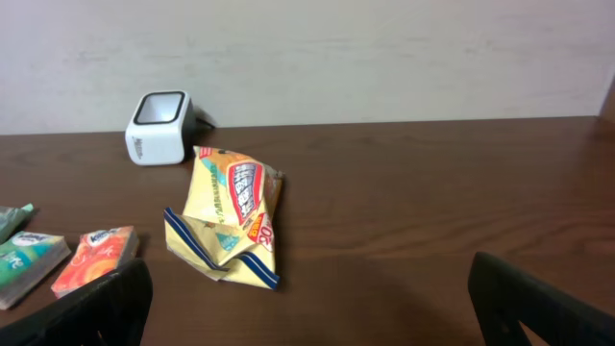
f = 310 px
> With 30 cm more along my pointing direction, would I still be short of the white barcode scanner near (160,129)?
Yes.
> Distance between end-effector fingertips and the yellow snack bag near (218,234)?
20.7 cm.
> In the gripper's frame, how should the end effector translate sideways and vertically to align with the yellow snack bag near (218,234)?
Left by 8.0 cm, then down by 10.0 cm.
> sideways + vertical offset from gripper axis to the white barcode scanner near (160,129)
Left by 22.1 cm, then down by 6.6 cm.
